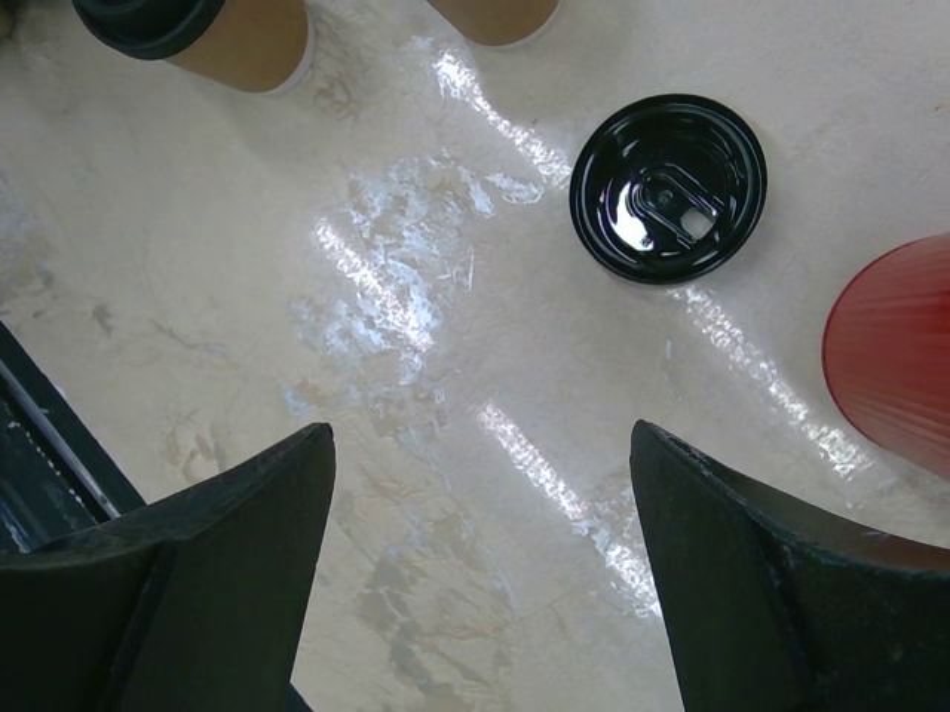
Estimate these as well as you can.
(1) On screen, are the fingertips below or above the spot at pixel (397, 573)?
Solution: Above
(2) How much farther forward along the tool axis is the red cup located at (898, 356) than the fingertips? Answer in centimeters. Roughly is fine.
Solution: About 5 cm
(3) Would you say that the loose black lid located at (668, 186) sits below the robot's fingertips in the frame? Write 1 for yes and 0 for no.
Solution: 0
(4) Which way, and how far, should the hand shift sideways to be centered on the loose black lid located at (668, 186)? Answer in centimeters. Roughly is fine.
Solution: Right by 9 cm
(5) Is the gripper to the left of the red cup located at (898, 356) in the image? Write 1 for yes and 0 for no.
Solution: 1
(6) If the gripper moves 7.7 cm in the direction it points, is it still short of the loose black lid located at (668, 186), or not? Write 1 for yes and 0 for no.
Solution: 1
